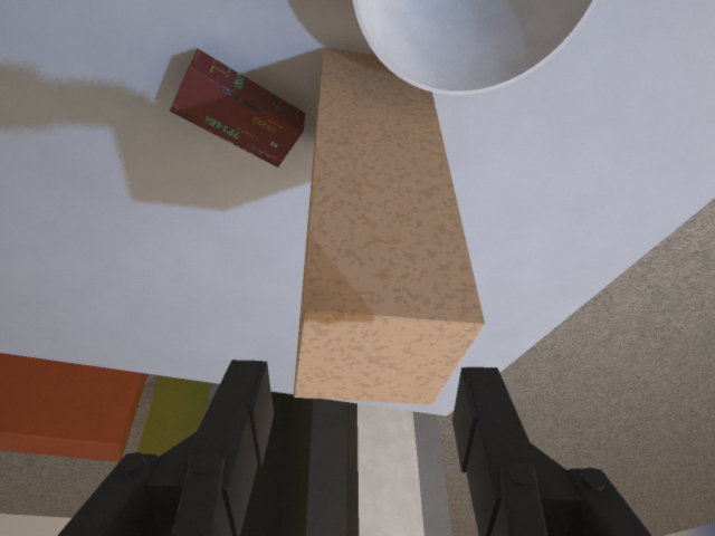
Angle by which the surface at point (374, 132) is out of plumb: 0°
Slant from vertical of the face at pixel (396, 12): 27°
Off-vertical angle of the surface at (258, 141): 90°
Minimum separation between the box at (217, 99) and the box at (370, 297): 9 mm
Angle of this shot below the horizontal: 41°
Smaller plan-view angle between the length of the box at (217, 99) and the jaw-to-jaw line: 35°
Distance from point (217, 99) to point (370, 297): 203 mm
